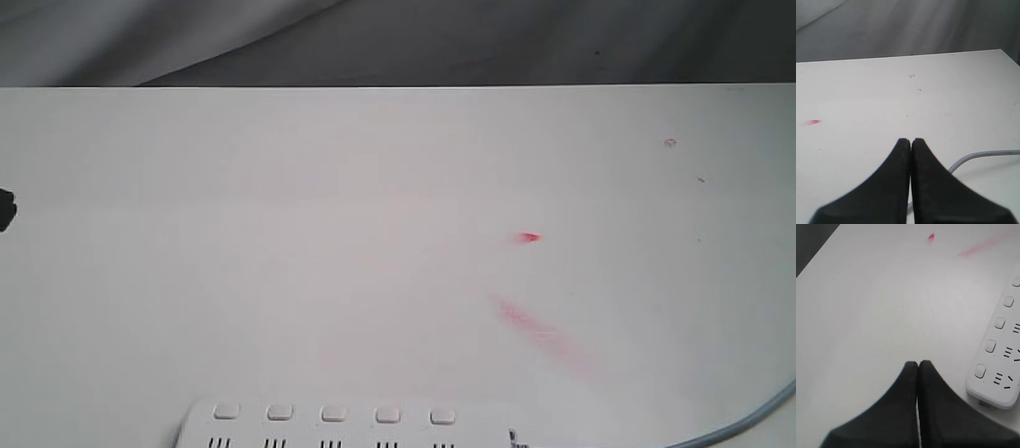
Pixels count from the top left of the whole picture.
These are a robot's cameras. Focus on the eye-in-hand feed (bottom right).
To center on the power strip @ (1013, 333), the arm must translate right.
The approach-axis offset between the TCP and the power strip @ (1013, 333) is 9 inches.
